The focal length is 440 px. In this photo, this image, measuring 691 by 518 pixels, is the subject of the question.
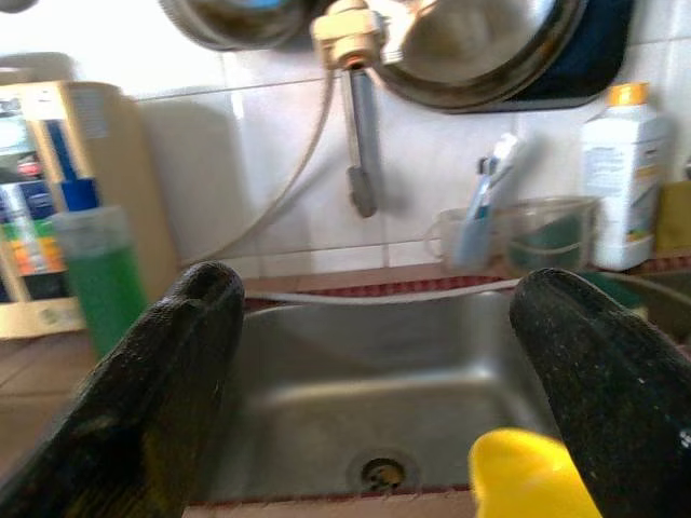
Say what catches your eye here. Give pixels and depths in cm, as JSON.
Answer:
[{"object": "yellow bowl", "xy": [528, 475], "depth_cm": 21.4}]

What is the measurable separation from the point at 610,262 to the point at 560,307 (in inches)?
21.54

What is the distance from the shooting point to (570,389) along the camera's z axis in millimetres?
80

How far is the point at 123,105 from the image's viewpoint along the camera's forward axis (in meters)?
0.504

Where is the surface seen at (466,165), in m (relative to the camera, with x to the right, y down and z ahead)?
(0.163, -0.127, 0.602)

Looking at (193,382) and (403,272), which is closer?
(193,382)

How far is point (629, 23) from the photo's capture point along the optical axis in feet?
1.670

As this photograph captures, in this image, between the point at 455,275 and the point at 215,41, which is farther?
the point at 455,275

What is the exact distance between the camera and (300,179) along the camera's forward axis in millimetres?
609

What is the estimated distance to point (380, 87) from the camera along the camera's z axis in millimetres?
569

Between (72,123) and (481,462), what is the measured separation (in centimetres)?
44.9

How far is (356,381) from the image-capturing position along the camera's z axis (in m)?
0.606

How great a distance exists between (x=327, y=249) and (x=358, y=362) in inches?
6.59

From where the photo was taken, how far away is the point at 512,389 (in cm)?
54.9

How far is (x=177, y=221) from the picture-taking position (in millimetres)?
625

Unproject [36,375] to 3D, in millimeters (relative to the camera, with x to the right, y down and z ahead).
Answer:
(-324, 122, 447)

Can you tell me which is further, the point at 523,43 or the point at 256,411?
the point at 256,411

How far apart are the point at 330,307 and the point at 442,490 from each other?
32.1 cm
